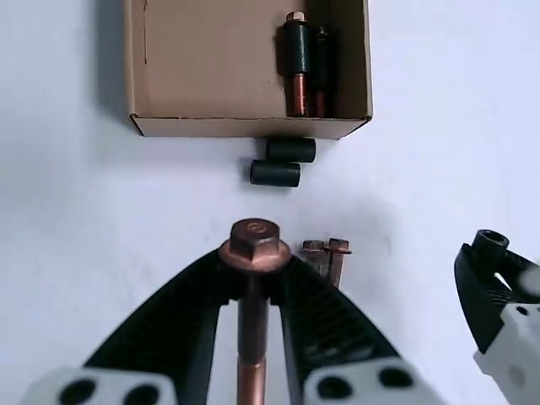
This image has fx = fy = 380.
[INFO] the point at [159, 169] to the bolt at [255, 245] straight line: 18.3 cm
[INFO] the point at [525, 216] to the point at [71, 66] straight line: 38.4 cm
[INFO] the point at [133, 375] to the point at [53, 266] straight line: 21.6 cm
[INFO] the point at [227, 331] to the point at [385, 45] straight line: 26.7 cm
